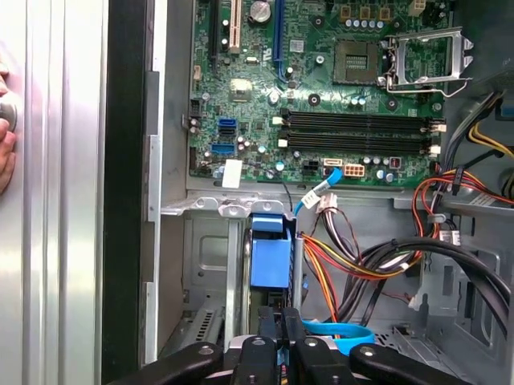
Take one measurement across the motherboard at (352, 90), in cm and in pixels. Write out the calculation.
True size ≈ 24.0 cm
Edge pixels: (192, 84), (441, 94)
Size in pixels = √((441 - 192)² + (94 - 84)²) = 249 px
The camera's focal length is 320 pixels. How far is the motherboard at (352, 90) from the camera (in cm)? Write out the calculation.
Distance = focal length · true size / size in pixels = 320 · 24.0 / 249 = 30.8 cm
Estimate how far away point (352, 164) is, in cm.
30.7
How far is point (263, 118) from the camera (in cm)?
30.7
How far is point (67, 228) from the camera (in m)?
0.337
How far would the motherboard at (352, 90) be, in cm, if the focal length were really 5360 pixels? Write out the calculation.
Distance = focal length · true size / size in pixels = 5360 · 24.0 / 249 = 516.6 cm
